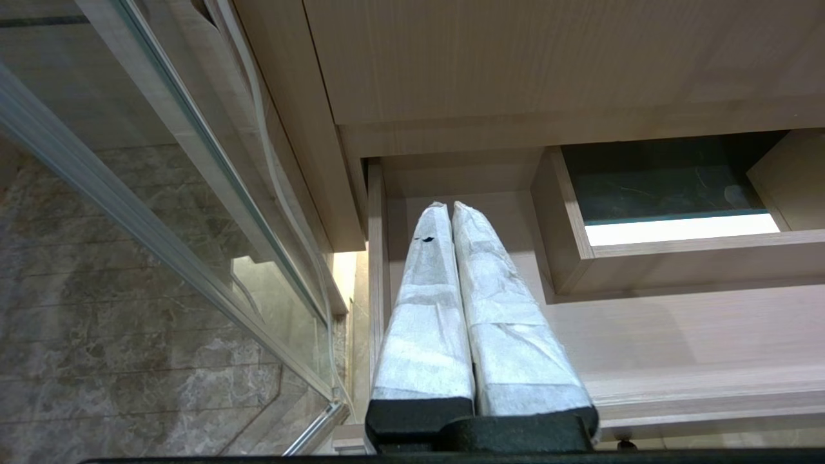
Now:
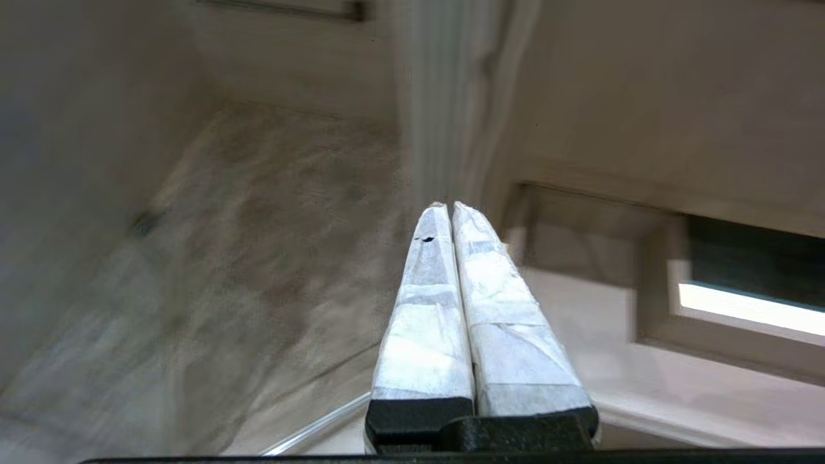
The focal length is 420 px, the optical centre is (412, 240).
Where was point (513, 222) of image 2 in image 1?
[368, 209]
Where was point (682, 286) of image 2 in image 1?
[582, 229]
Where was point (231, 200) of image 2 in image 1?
[53, 277]
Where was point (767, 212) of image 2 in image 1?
[648, 116]
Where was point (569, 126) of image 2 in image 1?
[380, 65]
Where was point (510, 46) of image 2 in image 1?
out of view
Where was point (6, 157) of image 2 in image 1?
out of view
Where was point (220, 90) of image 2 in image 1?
[13, 146]
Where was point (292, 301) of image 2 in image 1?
[156, 380]
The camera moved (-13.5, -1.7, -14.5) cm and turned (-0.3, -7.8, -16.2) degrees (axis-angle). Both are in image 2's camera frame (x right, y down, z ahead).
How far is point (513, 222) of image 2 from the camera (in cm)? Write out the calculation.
In image 1: (368, 209)
Lens distortion: small
Corrected for the turn = (368, 209) rotated by (0.3, 7.8, 16.2) degrees = (435, 204)
Parallax in x = 435 - 513 = -78 px
Pixels from centre = 435 - 412 = 23 px
Depth = (focal length · move right - pixels from centre · move ahead) / parallax = (420 · (-13.5) - 23 · (-14.5)) / (-78) = (-5670 - (-333.5)) / (-78) = -5336.5 / (-78) = 68.4 cm
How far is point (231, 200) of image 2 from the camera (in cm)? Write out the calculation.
In image 1: (53, 277)
Lens distortion: small
Corrected for the turn = (53, 277) rotated by (0.3, 7.8, 16.2) degrees = (145, 187)
Parallax in x = 145 - 231 = -86 px
Pixels from centre = 145 - 412 = -267 px
Depth = (focal length · move right - pixels from centre · move ahead) / parallax = (420 · (-13.5) - (-267) · (-14.5)) / (-86) = (-5670 - 3871.5) / (-86) = -9541.5 / (-86) = 110.9 cm
